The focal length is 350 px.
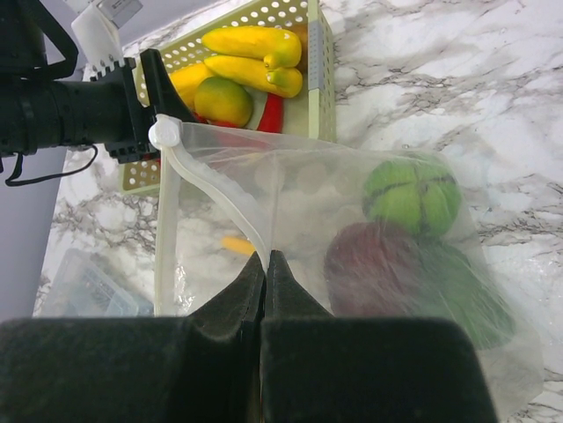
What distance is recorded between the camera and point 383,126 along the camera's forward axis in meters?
0.378

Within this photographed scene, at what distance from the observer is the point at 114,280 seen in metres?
0.552

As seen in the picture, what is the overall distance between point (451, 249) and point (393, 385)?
1.040 feet

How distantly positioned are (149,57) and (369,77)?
0.240 metres

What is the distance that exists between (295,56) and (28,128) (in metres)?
0.254

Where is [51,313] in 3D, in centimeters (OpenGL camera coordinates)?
(-40.9, -17.6, -60.1)

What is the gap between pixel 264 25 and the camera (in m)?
0.428

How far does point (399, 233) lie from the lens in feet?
1.045

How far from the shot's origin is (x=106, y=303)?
501mm

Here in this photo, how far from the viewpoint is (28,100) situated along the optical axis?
259 mm

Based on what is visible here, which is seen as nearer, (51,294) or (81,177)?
(51,294)

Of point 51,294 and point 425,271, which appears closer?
point 425,271

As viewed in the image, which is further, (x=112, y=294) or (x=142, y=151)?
(x=112, y=294)

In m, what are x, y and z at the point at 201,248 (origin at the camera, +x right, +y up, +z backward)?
(-0.113, -0.048, -0.472)

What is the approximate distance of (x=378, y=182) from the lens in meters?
0.320

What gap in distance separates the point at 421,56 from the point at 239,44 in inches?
8.25

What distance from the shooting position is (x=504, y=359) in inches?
10.90

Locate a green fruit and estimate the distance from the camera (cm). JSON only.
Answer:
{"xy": [411, 195], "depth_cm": 31.7}

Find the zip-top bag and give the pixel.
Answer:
(352,175)
